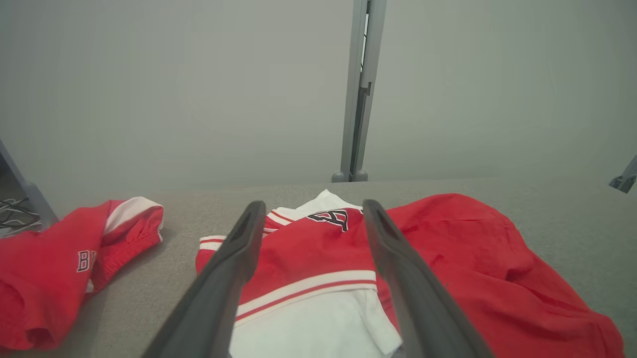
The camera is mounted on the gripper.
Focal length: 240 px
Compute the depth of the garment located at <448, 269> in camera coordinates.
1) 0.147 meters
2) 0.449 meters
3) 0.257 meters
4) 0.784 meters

3

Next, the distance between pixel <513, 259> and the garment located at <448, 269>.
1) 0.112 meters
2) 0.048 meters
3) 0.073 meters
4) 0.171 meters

3

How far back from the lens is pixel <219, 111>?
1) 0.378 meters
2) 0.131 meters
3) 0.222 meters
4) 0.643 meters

4

